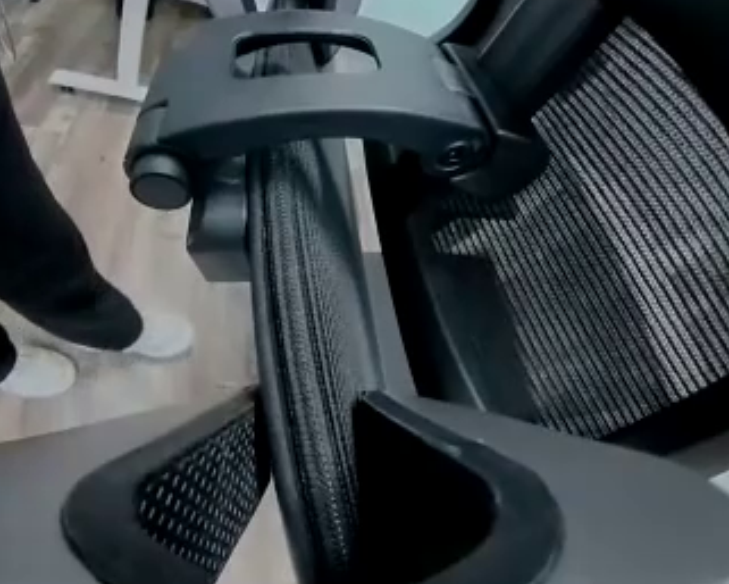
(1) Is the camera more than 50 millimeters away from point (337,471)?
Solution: Yes
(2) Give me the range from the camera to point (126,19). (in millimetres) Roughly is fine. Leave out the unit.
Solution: 585
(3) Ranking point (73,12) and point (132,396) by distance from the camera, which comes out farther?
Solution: point (73,12)
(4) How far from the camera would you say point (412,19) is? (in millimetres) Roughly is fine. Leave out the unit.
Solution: 1549
